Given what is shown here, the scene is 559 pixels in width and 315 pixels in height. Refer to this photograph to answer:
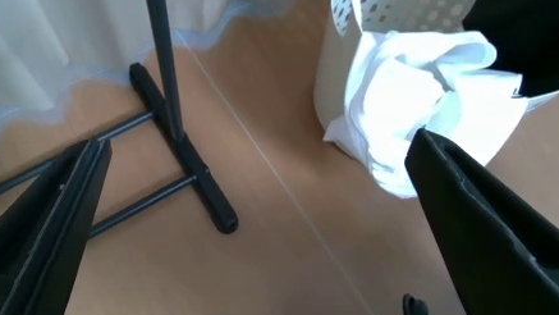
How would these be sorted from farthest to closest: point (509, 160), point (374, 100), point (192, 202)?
1. point (509, 160)
2. point (192, 202)
3. point (374, 100)

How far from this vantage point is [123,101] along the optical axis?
0.86 meters

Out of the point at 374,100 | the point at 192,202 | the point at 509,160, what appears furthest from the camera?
the point at 509,160

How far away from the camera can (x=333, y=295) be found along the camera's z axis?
0.76 m

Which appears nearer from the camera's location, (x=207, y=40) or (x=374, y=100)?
(x=374, y=100)

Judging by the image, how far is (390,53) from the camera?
0.54 m

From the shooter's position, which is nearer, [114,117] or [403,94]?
[403,94]

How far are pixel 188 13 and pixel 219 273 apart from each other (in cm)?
52.1

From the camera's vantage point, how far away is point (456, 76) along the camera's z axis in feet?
1.81

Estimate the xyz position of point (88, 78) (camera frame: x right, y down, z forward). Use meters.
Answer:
(-0.410, -0.170, 0.861)

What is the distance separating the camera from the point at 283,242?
782 mm

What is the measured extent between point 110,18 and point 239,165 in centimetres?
35.9

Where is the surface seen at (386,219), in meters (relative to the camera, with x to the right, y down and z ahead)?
(0.202, 0.119, 0.831)

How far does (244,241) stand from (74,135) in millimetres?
405

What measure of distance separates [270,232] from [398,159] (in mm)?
315

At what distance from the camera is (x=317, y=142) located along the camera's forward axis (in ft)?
2.88

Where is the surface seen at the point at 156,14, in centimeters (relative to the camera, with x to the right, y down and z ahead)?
(-14.5, -16.8, 48.2)

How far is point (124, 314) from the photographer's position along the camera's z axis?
688mm

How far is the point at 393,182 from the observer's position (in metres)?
0.60

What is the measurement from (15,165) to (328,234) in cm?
61.9

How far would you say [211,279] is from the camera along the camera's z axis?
0.73 m

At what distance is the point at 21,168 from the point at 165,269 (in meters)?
0.35

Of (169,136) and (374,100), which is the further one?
(169,136)
